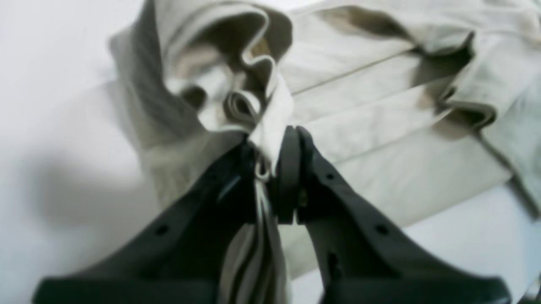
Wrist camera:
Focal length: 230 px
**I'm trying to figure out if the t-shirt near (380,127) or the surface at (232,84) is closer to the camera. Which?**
the surface at (232,84)

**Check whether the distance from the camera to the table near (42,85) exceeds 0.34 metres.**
nope

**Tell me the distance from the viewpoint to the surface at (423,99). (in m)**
0.175 metres

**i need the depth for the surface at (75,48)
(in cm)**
18.3 centimetres

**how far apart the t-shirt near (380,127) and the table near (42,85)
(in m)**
0.260 metres

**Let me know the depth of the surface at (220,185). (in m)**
0.080 metres

